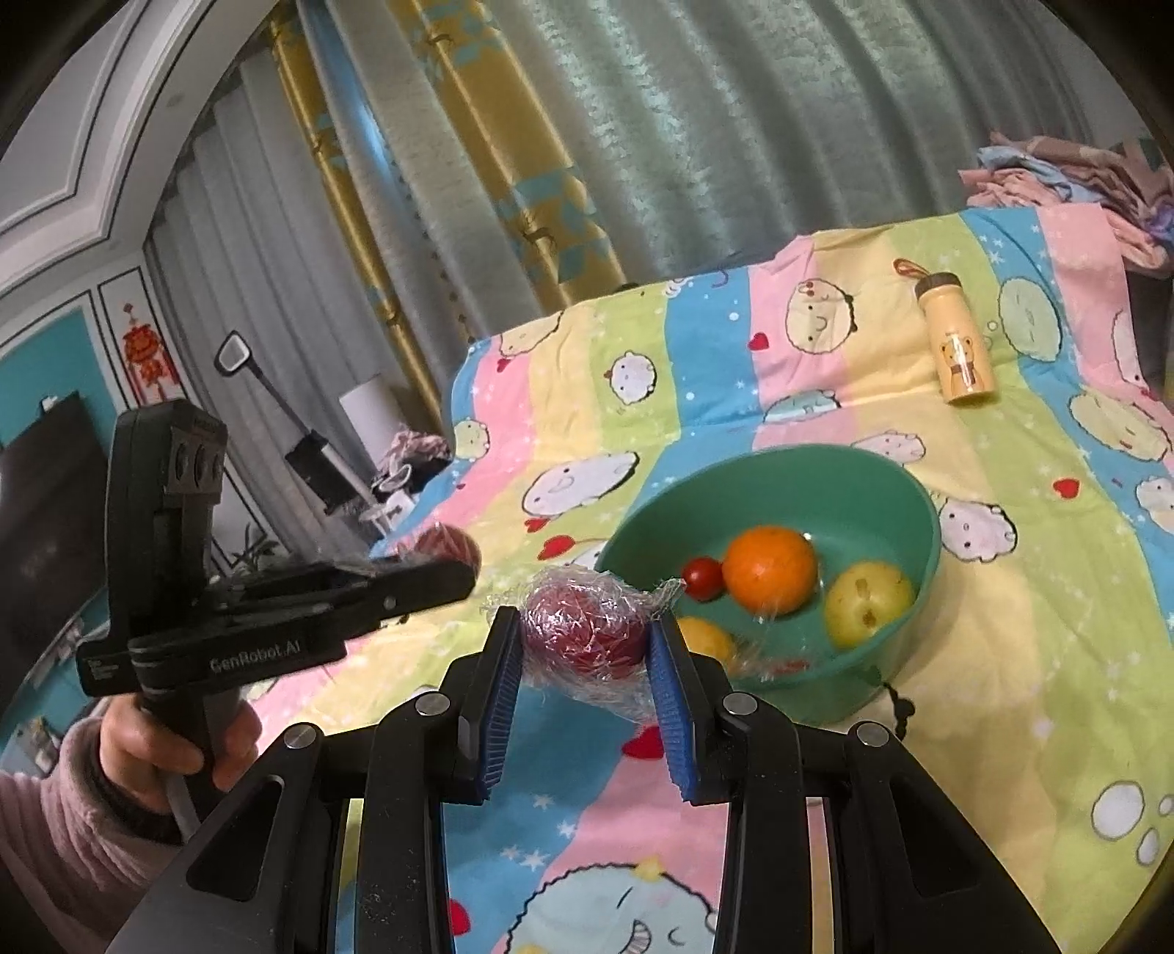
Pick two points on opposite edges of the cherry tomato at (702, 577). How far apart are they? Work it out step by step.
Physical size: about 3.2 cm
Endpoints: (699, 557), (706, 601)
Size in the image = sqrt((706 - 699)^2 + (601 - 557)^2) = 45 px
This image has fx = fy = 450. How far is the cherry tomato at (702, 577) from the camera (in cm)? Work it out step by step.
Depth = focal length * physical size / size in the image = 450 * 3.2 / 45 = 32.0 cm
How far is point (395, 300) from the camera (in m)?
1.155
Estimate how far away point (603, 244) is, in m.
0.970
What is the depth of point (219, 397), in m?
1.734
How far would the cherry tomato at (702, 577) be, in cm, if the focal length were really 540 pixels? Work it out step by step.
Depth = focal length * physical size / size in the image = 540 * 3.2 / 45 = 38.4 cm
